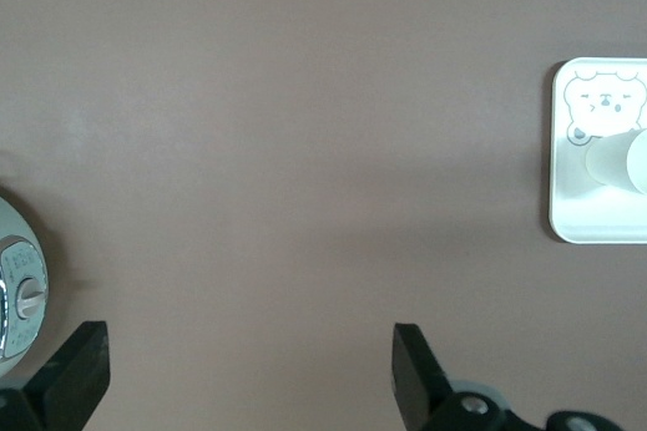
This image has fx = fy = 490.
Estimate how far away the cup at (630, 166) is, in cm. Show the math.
Actual size ≈ 6.4 cm
Edge pixels: (630, 131), (630, 191)
Size in the image = 191 - 131 = 60 px
Depth = focal length * actual size / size in the image = 490 * 6.4 / 60 = 52.3 cm
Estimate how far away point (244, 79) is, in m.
0.569
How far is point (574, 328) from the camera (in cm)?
58.5
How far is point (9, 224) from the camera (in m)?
0.508
